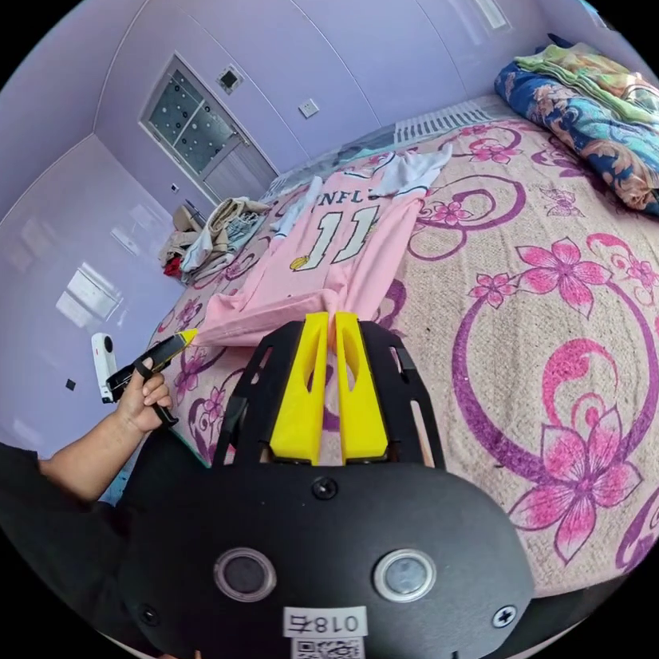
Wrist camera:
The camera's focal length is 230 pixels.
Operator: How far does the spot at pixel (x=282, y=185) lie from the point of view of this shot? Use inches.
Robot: About 49.8 inches.
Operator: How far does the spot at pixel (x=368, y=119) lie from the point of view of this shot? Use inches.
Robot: About 40.2 inches.
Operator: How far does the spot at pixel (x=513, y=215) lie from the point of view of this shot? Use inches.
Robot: About 10.7 inches.
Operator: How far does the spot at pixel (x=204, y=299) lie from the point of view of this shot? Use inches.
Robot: About 30.3 inches.
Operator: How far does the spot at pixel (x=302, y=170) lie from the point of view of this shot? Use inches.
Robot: About 49.4 inches.
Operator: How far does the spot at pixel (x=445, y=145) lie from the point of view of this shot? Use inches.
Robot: About 20.2 inches.
